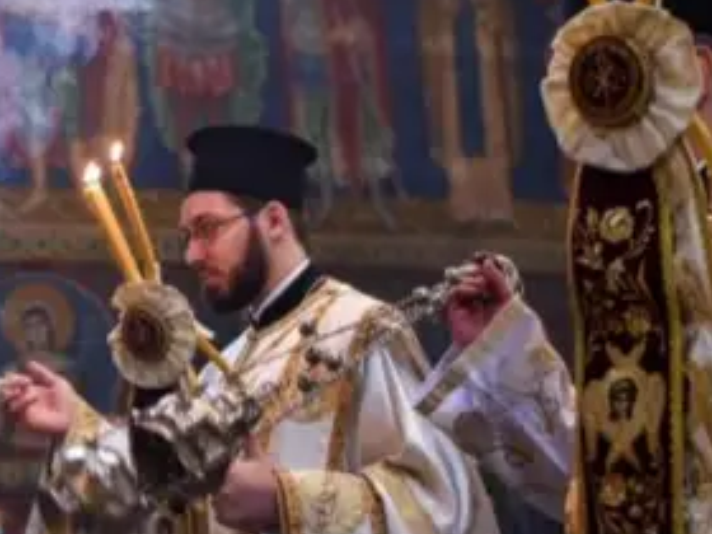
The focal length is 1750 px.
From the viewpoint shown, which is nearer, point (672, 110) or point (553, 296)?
point (672, 110)

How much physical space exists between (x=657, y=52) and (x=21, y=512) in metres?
6.23

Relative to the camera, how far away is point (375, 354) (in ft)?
11.9

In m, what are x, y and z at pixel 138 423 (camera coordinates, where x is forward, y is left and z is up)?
(2.65, 0.33, -0.24)

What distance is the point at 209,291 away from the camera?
3938 mm

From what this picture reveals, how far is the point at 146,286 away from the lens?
302 centimetres

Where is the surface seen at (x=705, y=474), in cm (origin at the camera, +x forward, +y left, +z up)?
(208, -41, -24)

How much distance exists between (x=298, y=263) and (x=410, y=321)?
0.58m

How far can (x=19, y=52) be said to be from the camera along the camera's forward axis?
8331 mm

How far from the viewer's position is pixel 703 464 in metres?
2.09

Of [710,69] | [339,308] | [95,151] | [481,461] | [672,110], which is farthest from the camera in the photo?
[95,151]

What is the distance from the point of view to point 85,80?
8.51 meters

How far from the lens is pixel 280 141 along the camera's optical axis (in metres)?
4.09

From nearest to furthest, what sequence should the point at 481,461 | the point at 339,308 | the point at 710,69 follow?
the point at 710,69
the point at 481,461
the point at 339,308

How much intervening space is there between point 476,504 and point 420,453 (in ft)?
0.59

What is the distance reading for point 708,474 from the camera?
2084 millimetres

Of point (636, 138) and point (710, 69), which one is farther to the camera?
point (710, 69)

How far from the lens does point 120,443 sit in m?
3.25

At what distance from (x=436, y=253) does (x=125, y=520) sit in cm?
582

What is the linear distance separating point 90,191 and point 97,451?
21.3 inches

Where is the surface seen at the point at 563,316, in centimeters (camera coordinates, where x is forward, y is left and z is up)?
(922, -108, -26)

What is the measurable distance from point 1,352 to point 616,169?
621cm
